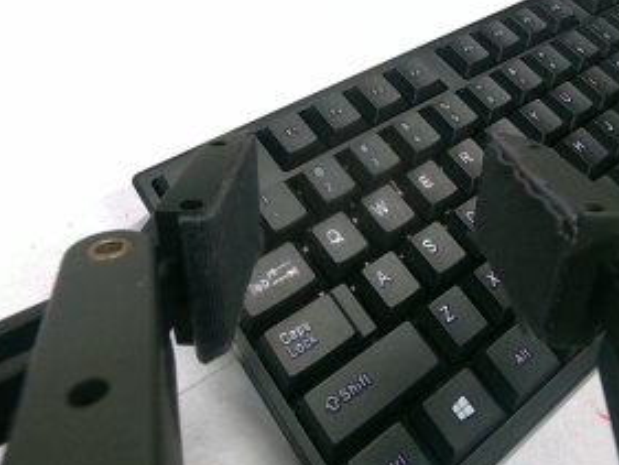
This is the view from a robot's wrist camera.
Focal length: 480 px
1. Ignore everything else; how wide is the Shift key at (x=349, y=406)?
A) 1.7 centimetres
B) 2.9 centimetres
A)
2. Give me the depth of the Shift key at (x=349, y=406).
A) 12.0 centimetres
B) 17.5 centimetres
A)
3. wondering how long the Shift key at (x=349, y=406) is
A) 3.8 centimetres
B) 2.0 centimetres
A)
